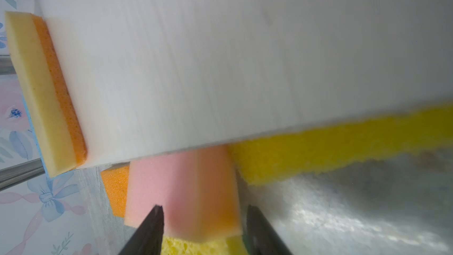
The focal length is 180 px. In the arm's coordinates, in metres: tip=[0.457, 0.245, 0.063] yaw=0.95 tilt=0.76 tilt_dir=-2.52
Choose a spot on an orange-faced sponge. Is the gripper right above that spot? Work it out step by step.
Orange-faced sponge: at (187, 181)
Spot straight below the gripper: (202, 216)
Error right in the picture ≈ -0.008 m
Error up in the picture ≈ 0.018 m
Picture right, in the arm's axes = (cos(yaw), sin(yaw)) = (cos(0.95), sin(0.95)) = (0.582, 0.813)
Picture up, in the arm's axes = (-sin(yaw), cos(yaw)) = (-0.813, 0.582)
Move = error right × picture right + error up × picture up = -0.008 × (0.582, 0.813) + 0.018 × (-0.813, 0.582) = (-0.019, 0.004) m
Target = tip + move = (0.457, 0.245) + (-0.019, 0.004) = (0.438, 0.249) m
Distance to move = √((-0.019)² + 0.004²) = 0.019 m
Lined up (within 0.02 m)? 0.019 < 0.02, so yes
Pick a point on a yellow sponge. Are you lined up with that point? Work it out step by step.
Yellow sponge: at (272, 159)
Spot straight below the gripper: (202, 216)
Error right in the picture ≈ 0.023 m
Error up in the picture ≈ 0.029 m
Picture right, in the arm's axes = (cos(yaw), sin(yaw)) = (cos(0.95), sin(0.95)) = (0.582, 0.813)
Picture up, in the arm's axes = (-sin(yaw), cos(yaw)) = (-0.813, 0.582)
Move = error right × picture right + error up × picture up = 0.023 × (0.582, 0.813) + 0.029 × (-0.813, 0.582) = (-0.010, 0.036) m
Target = tip + move = (0.457, 0.245) + (-0.010, 0.036) = (0.447, 0.281) m
Distance to move = √((-0.010)² + 0.036²) = 0.037 m
Lined up (within 0.02 m)? 0.037 ≥ 0.02, so no
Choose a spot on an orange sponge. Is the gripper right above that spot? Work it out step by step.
Orange sponge: at (115, 177)
Spot straight below the gripper: (202, 216)
Error right in the picture ≈ -0.187 m
Error up in the picture ≈ -0.069 m (measured parallel to the ground, though from here the point appears above the landing spot)
Picture right, in the arm's axes = (cos(yaw), sin(yaw)) = (cos(0.95), sin(0.95)) = (0.582, 0.813)
Picture up, in the arm's axes = (-sin(yaw), cos(yaw)) = (-0.813, 0.582)
Move = error right × picture right + error up × picture up = -0.187 × (0.582, 0.813) + (-0.069) × (-0.813, 0.582) = (-0.053, -0.192) m
Target = tip + move = (0.457, 0.245) + (-0.053, -0.192) = (0.404, 0.053) m
Distance to move = √((-0.053)² + (-0.192)²) = 0.199 m
Lined up (within 0.02 m)? 0.199 ≥ 0.02, so no
